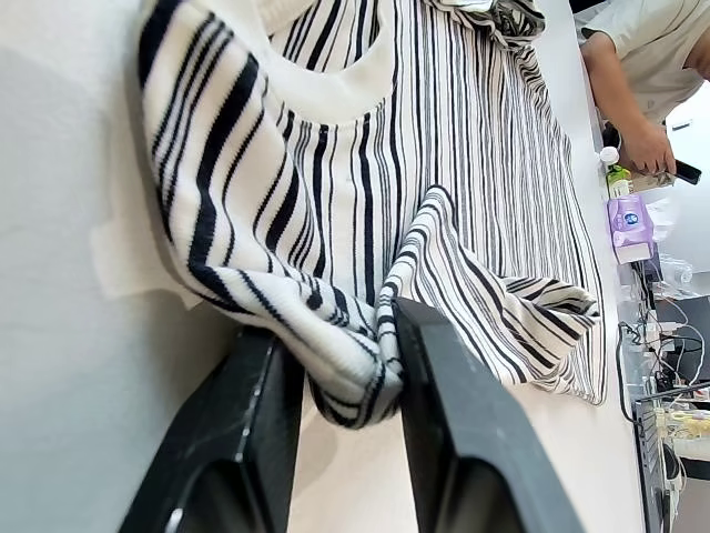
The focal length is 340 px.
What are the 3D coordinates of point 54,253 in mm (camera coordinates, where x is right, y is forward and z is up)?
(-56, 63, 6)

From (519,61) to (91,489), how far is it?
0.371 meters

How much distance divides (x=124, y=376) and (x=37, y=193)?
0.038m

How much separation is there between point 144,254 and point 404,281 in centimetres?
7.7

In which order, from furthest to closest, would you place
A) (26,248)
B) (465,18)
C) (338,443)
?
(465,18) → (338,443) → (26,248)

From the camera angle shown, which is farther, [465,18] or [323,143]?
[465,18]

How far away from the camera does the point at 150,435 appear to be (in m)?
0.070

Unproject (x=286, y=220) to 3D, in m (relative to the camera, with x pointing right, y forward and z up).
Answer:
(-0.017, 0.083, 0.016)

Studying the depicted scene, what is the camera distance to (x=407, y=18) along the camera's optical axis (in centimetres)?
16.2

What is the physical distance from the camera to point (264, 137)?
75mm

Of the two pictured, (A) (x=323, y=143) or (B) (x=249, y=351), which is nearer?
(B) (x=249, y=351)

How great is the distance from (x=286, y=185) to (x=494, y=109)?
21.4 centimetres

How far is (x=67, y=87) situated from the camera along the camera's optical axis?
0.065 m

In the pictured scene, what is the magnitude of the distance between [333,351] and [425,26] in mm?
190

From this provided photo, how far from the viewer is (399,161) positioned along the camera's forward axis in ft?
0.452

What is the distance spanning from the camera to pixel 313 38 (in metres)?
0.112

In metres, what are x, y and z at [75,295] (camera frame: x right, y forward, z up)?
(-0.053, 0.065, -0.002)

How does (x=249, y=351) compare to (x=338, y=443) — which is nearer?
(x=249, y=351)

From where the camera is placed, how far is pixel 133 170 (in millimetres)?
69

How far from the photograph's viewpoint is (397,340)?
0.248 feet

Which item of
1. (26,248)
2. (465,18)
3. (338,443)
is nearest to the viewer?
(26,248)

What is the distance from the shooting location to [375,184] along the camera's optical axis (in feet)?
0.407

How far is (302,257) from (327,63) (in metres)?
0.074
